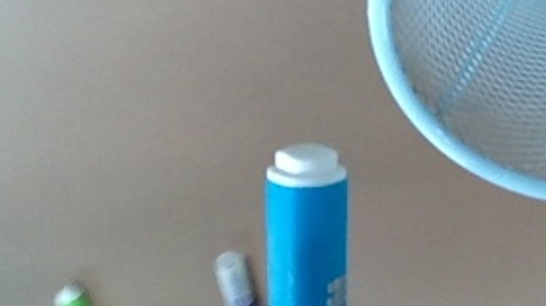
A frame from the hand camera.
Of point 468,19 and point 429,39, point 429,39 is higher.
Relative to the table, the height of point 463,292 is 0 cm.
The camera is 24 cm above the table.
